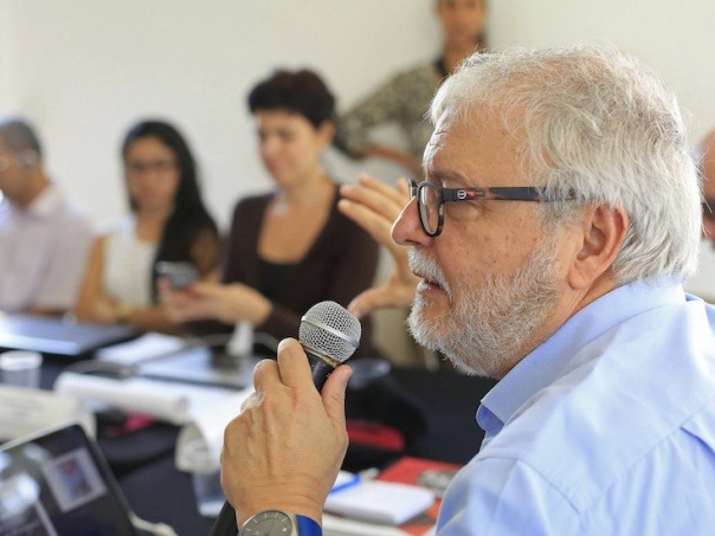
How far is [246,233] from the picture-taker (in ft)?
10.2

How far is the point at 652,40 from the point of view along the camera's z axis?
409cm

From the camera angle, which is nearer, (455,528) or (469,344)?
(455,528)

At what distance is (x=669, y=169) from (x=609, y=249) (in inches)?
4.4

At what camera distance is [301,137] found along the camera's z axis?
9.96 ft

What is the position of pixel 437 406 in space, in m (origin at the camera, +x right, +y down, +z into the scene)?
(0.18, 0.31, 2.18)

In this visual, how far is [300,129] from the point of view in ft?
9.96

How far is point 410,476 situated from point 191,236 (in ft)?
6.57

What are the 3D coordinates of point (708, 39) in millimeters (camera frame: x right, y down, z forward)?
(1460, -951, 4012)

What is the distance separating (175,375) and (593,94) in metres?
1.61

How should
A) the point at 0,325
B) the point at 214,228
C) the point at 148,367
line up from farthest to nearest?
the point at 214,228 → the point at 0,325 → the point at 148,367

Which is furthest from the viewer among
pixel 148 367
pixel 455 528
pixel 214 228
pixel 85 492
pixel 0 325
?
pixel 214 228

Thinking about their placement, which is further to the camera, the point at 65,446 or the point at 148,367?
the point at 148,367

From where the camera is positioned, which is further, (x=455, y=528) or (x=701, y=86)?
(x=701, y=86)

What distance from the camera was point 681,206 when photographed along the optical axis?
3.58 ft

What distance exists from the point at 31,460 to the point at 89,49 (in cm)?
468

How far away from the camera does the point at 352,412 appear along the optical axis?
205cm

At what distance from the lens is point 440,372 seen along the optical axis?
247 cm

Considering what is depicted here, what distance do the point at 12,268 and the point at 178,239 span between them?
904 millimetres

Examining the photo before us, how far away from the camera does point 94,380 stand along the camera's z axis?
7.35ft

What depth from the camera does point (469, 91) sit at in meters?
1.11

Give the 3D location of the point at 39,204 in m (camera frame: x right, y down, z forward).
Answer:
(-1.31, -0.26, 4.01)

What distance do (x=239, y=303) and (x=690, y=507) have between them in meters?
1.86
